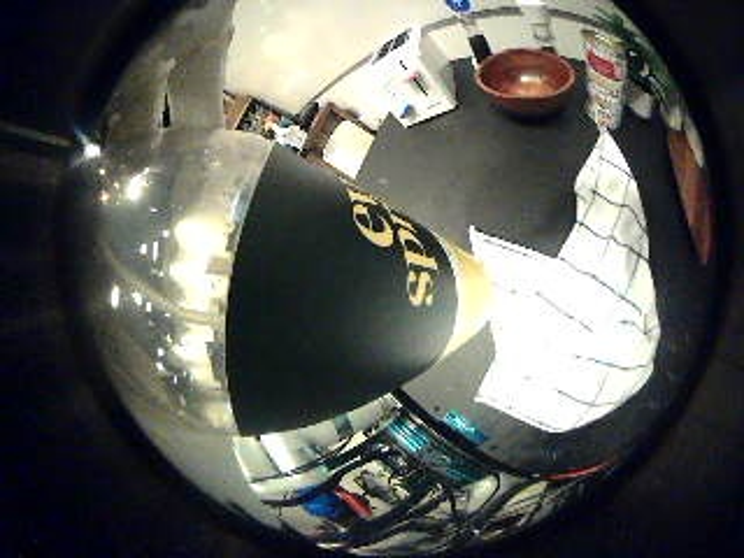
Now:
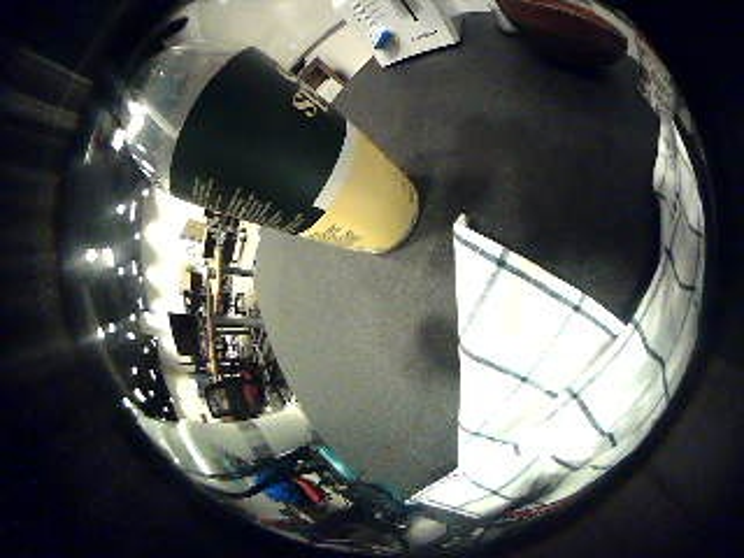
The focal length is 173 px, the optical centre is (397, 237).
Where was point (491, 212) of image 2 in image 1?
[484, 222]
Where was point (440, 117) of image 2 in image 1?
[454, 173]
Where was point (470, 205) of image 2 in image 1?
[475, 220]
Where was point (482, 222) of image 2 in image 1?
[481, 227]
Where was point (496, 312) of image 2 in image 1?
[491, 261]
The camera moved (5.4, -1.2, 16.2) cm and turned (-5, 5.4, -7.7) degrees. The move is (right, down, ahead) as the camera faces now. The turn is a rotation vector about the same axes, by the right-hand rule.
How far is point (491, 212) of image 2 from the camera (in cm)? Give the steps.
In image 1: (484, 222)
Lens distortion: too large to triangulate
Estimated depth ≈ 11.5 cm
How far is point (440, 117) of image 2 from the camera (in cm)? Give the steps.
In image 1: (454, 173)
Lens distortion: too large to triangulate
Estimated depth ≈ 15.9 cm
